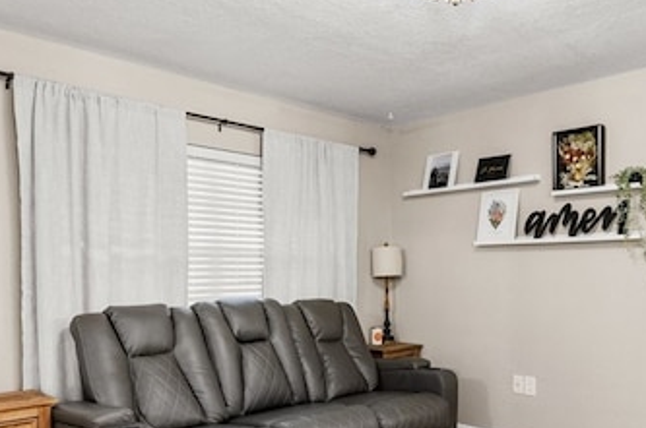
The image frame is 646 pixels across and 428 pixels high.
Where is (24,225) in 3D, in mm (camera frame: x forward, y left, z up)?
(3120, 1521, -82)

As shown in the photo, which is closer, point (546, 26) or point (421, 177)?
point (546, 26)

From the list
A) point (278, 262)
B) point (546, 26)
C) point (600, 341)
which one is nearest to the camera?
point (546, 26)

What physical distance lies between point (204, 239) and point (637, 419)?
3.01 m

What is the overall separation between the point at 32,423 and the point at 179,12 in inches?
81.1

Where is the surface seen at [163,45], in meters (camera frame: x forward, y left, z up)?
(3.40, 0.85, 0.90)

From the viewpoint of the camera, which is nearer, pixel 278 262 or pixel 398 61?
pixel 398 61

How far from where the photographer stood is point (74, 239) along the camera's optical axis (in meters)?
3.25

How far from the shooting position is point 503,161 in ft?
13.7

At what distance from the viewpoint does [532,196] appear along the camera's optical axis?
399 cm

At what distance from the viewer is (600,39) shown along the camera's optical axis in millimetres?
3081

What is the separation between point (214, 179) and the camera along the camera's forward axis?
3990 millimetres

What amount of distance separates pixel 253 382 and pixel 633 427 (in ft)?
7.80

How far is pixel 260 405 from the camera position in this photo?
3263mm

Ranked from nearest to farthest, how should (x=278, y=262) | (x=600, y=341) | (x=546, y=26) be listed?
(x=546, y=26)
(x=600, y=341)
(x=278, y=262)

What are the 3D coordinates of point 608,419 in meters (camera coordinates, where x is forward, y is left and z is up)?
(3.37, -1.84, -1.32)

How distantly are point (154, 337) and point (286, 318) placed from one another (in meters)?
0.92

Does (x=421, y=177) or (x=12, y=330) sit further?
(x=421, y=177)

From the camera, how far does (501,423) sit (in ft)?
13.0

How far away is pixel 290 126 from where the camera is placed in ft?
14.6

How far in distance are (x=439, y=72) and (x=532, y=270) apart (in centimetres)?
149

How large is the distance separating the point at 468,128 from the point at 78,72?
269 centimetres

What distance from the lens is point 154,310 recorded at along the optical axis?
10.7 feet
